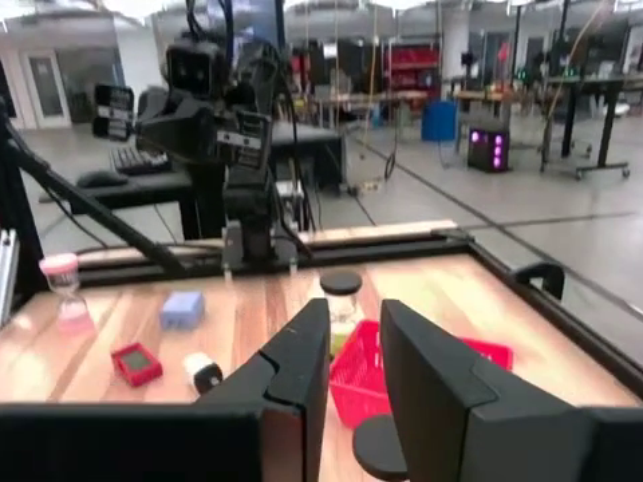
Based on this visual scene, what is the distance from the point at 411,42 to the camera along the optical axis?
4.803 m

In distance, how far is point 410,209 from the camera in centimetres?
372.2

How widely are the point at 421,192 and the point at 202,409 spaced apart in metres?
4.316

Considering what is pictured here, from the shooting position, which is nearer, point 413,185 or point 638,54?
point 413,185

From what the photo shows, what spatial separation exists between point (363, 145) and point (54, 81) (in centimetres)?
327.1

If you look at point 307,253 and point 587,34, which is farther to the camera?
point 587,34

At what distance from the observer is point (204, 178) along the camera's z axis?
1110 mm

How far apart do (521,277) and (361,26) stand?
4573mm

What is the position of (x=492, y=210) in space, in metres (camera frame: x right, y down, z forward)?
(1.431, -0.252, 3.670)

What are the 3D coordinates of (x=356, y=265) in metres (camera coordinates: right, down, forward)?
(0.060, 0.043, 0.748)

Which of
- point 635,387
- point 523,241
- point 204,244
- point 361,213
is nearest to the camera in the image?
point 635,387

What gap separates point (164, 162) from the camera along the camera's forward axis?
1184mm

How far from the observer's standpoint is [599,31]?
4.226 m

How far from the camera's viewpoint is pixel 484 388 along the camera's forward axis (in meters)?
0.063

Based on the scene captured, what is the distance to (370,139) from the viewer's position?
5.482 metres

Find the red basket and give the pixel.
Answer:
(354, 376)

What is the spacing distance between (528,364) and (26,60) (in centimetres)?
457.1

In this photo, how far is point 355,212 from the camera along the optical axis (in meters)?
3.639
